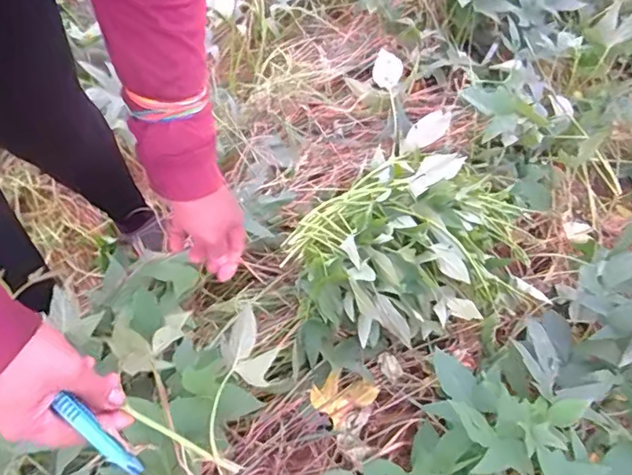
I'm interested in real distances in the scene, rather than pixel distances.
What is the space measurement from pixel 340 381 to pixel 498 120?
1.810 ft

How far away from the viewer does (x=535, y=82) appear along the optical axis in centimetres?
111.2

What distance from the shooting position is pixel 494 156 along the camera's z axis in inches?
35.99

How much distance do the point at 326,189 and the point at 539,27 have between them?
0.720 metres

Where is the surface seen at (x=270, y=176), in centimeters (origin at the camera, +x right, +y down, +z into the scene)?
(-7.5, -10.1, 83.6)

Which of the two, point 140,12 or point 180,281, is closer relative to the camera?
point 140,12

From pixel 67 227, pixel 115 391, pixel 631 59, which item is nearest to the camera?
pixel 115 391

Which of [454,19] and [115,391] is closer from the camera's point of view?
[115,391]

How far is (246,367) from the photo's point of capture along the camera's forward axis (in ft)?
1.735

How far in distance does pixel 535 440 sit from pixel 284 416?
335 mm

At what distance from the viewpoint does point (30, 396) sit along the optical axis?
0.370m

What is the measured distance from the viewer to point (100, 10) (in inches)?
14.70

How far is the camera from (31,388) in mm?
371

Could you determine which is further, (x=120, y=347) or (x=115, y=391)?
(x=120, y=347)

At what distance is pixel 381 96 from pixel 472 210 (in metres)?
0.286

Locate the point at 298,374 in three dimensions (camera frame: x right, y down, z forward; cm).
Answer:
(-2.6, 20.3, 74.7)

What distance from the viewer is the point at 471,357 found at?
0.790m

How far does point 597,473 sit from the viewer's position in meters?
0.563

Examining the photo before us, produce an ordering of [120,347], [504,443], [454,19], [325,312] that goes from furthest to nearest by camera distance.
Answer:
[454,19]
[325,312]
[504,443]
[120,347]

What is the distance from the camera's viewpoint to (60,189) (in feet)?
3.493

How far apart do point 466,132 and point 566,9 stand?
2.150 feet

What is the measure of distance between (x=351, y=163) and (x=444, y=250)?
23.8 cm

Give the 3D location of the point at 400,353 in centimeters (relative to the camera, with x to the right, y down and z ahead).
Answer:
(13.2, 18.2, 79.0)
